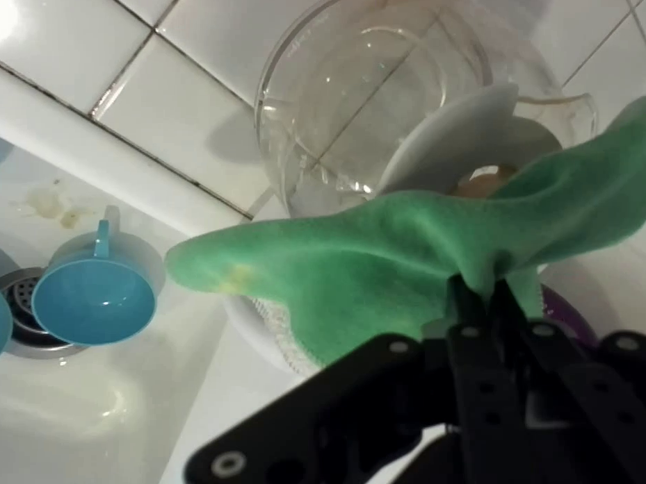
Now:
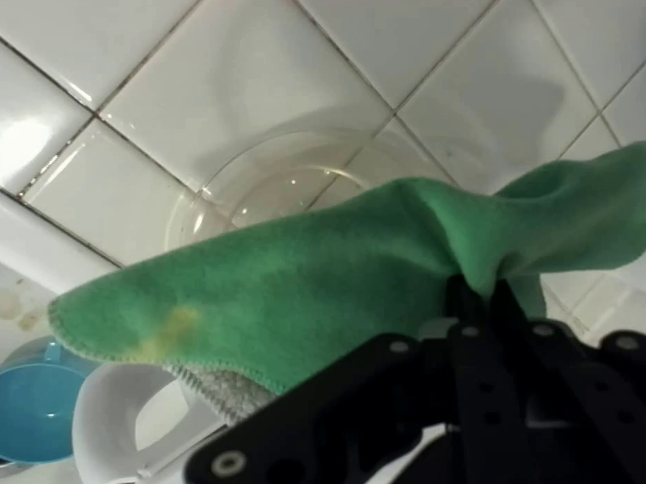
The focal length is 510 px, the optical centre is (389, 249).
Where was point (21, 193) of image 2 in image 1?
[92, 112]
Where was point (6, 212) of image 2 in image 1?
[79, 130]
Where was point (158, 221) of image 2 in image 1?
[217, 133]
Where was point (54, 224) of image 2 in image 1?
[123, 140]
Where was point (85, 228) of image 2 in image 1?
[151, 143]
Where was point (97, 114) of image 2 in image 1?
[154, 29]
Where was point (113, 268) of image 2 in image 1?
[179, 179]
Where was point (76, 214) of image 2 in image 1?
[142, 129]
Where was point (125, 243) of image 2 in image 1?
[188, 155]
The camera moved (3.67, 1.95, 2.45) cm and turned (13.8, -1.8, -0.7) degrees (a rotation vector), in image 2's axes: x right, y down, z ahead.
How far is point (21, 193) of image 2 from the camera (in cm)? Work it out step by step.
Same point in image 1: (92, 112)
Lens distortion: small
Corrected for the turn = (92, 112) rotated by (-13.8, 1.8, 0.7) degrees = (124, 236)
Shift in x = 124 - 21 = 103 px
Pixels from centre = 124 - 389 = -265 px
Depth = (focal length × move right - pixels from centre × move ahead) / shift = (510 × 3.67 - (-265) × 2.45) / 103 = (1871.7 - (-649.25)) / 103 = 2520.95 / 103 = 24.5 cm
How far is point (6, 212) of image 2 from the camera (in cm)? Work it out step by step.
Same point in image 1: (79, 130)
Lens distortion: small
Corrected for the turn = (79, 130) rotated by (-13.8, 1.8, 0.7) degrees = (109, 252)
Shift in x = 109 - 6 = 103 px
Pixels from centre = 109 - 389 = -280 px
Depth = (focal length × move right - pixels from centre × move ahead) / shift = (510 × 3.67 - (-280) × 2.45) / 103 = (1871.7 - (-686)) / 103 = 2557.7 / 103 = 24.8 cm
